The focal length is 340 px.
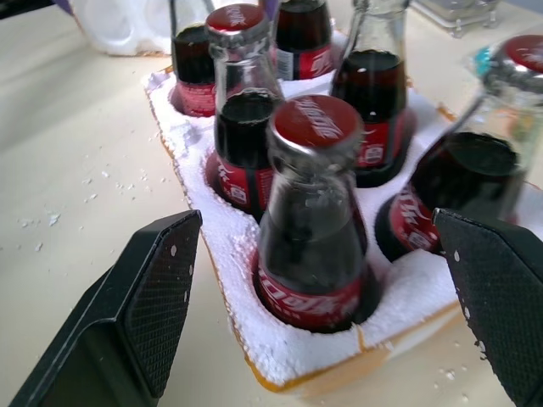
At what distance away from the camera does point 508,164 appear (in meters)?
0.14

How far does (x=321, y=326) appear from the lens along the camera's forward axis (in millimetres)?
150

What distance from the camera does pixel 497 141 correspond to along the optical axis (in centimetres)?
13.7

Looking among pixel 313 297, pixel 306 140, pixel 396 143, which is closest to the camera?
pixel 306 140

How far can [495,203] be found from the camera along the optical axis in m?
0.15

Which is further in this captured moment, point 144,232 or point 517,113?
point 517,113

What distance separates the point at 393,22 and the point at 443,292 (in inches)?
5.38

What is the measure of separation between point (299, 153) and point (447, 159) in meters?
0.09

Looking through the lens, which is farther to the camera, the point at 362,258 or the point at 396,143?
the point at 396,143

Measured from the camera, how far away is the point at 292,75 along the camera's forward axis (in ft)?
0.87

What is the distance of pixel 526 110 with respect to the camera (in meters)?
0.13

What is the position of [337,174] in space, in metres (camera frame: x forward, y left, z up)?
(0.107, -0.022, 0.009)

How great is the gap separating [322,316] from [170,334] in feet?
0.28

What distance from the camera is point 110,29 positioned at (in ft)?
1.41

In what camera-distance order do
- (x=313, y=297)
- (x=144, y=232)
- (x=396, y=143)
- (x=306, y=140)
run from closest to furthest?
(x=144, y=232) → (x=306, y=140) → (x=313, y=297) → (x=396, y=143)

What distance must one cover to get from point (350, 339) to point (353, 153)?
0.08m

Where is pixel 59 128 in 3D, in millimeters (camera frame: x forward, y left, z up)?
(390, 245, 88)

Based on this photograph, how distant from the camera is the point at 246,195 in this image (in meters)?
0.20

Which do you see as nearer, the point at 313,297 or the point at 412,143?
the point at 313,297

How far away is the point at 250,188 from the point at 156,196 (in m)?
0.16

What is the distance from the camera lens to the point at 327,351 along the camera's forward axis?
13.8cm

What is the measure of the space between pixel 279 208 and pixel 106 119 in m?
0.35

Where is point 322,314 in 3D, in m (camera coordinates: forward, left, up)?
(0.145, -0.024, -0.048)
